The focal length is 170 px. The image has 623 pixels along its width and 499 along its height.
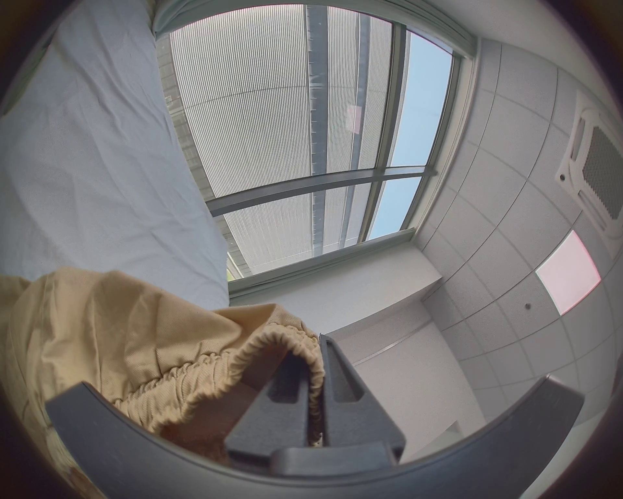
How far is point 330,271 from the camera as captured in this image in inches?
85.33

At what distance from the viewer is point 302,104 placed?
0.955 metres

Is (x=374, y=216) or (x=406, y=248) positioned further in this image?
(x=406, y=248)

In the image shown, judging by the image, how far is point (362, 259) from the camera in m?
2.312

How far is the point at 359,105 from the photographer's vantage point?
106.2cm

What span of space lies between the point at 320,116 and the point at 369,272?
1873 millimetres

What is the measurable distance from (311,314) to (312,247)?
79.5 centimetres

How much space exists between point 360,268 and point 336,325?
83.4 cm

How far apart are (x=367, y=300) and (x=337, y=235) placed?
88.2cm

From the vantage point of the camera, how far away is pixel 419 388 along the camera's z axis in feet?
6.058

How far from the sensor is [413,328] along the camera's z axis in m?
2.399

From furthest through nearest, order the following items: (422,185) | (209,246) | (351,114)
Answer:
(422,185), (351,114), (209,246)

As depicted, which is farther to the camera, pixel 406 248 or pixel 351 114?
pixel 406 248

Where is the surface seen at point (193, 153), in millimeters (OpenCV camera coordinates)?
(-817, -674, 921)

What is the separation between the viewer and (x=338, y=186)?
1.457 metres

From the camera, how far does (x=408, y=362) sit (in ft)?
6.886

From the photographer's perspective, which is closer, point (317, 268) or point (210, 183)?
point (210, 183)

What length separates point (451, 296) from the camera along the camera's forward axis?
6.676 feet

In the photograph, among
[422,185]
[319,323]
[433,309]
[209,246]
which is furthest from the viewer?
[433,309]

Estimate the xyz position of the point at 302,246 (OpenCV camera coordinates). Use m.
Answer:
(-0.101, -0.039, 1.955)

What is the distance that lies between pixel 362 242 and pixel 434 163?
145.9 centimetres

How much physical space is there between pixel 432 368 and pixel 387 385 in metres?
0.859

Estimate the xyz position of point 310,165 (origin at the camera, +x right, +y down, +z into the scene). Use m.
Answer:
(-0.007, -0.731, 1.363)
